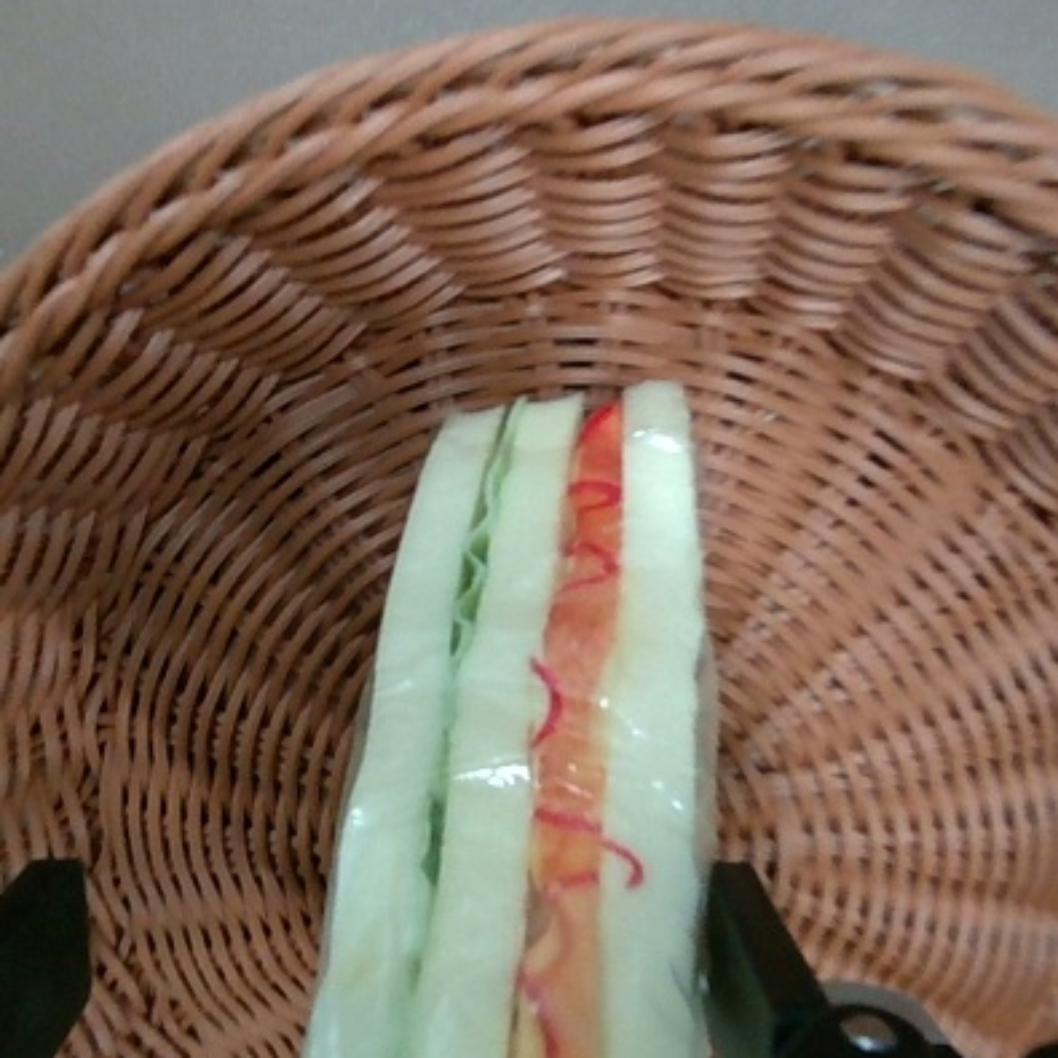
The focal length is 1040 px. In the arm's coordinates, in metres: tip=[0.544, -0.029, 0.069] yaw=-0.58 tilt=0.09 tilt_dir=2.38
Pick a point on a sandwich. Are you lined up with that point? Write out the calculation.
Sandwich: at (526, 826)
Spot straight below the gripper: (401, 876)
Error right in the picture ≈ 0.020 m
Error up in the picture ≈ 0.015 m
Picture right, in the arm's axes = (cos(yaw), sin(yaw)) = (cos(-0.58), sin(-0.58)) = (0.836, -0.548)
Picture up, in the arm's axes = (-sin(yaw), cos(yaw)) = (0.548, 0.836)
Move = error right × picture right + error up × picture up = 0.020 × (0.836, -0.548) + 0.015 × (0.548, 0.836) = (0.025, 0.002) m
New position = tip + move = (0.544, -0.029) + (0.025, 0.002) = (0.569, -0.027) m
Distance to move = √(0.025² + 0.002²) = 0.025 m
Lined up (within 0.02 m)? 0.025 ≥ 0.02, so no
